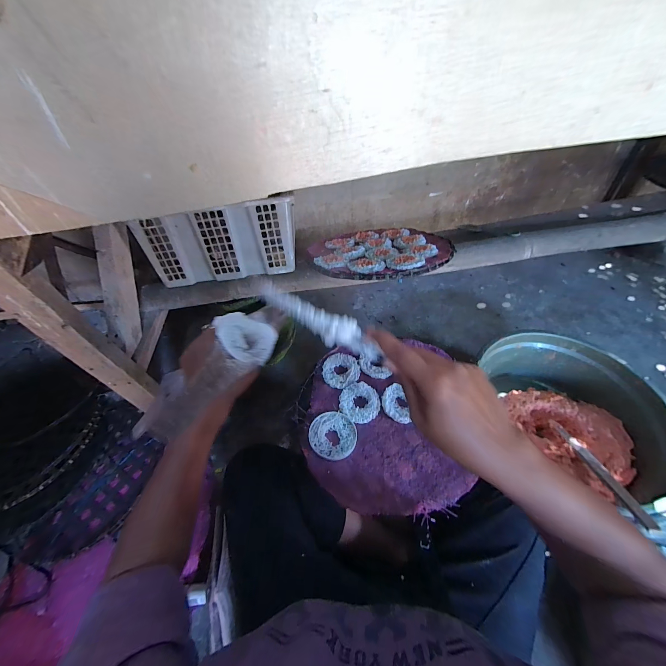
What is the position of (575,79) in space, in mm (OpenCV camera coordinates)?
(258, -270, 300)

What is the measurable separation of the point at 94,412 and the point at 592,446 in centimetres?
132.8

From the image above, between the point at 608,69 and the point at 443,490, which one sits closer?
the point at 608,69

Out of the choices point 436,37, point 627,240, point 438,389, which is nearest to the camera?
point 438,389

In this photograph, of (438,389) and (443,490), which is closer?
(438,389)

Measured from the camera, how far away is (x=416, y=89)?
11.23 inches

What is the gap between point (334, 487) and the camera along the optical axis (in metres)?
0.470

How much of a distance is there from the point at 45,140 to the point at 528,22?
0.471m

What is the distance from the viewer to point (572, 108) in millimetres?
321

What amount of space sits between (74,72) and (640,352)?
141.3 centimetres

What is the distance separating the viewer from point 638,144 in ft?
3.407

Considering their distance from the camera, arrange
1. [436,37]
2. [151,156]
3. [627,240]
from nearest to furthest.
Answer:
1. [436,37]
2. [151,156]
3. [627,240]

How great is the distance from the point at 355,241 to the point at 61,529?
102.5cm

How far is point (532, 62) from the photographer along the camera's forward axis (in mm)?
287

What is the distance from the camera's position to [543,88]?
304mm

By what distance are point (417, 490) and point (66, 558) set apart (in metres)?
0.810

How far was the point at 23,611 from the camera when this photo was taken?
1.936 ft

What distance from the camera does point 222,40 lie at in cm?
24.3

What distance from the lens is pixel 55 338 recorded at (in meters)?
0.463

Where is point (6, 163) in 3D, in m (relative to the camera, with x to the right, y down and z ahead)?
(-0.329, -0.170, 0.285)

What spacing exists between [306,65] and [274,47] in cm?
3.0

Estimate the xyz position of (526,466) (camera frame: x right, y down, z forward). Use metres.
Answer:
(0.163, 0.112, 0.238)

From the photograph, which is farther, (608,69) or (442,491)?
(442,491)
